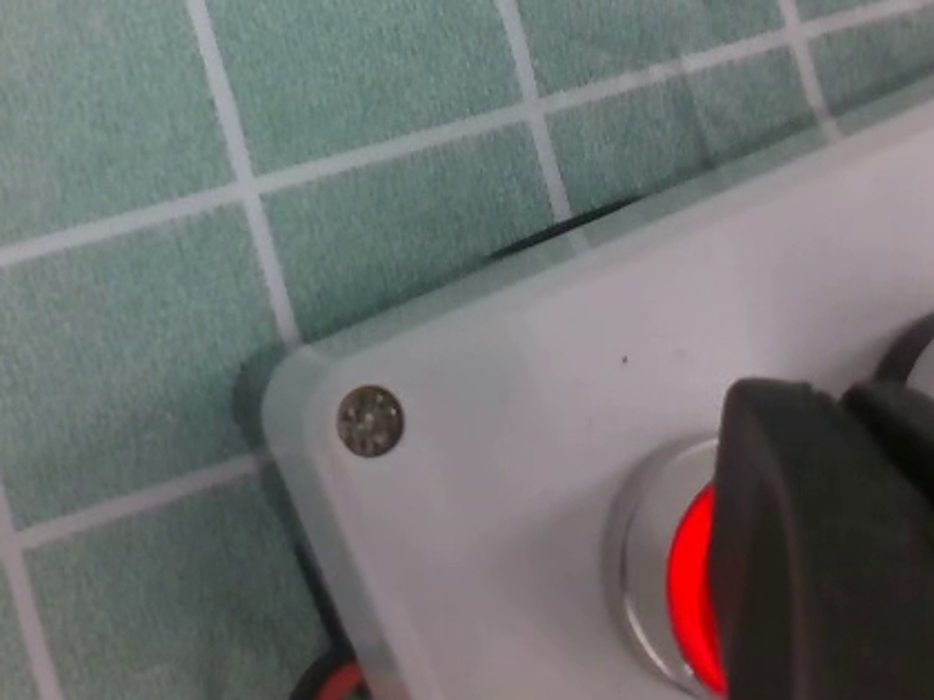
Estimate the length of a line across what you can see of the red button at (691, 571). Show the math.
Real size ~ 1.6 cm
Opposite edges: (688, 508), (698, 679)
Size in pixels = sqrt((698 - 688)**2 + (679 - 508)**2) = 171 px
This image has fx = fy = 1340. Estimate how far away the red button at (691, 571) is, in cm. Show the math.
Depth = focal length * real size / size in pixels = 1340 * 1.6 / 171 = 12.5 cm
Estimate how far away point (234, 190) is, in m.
0.199
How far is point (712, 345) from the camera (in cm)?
14.0
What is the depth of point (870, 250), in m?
0.144
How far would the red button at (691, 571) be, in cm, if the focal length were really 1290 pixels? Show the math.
Depth = focal length * real size / size in pixels = 1290 * 1.6 / 171 = 12.1 cm
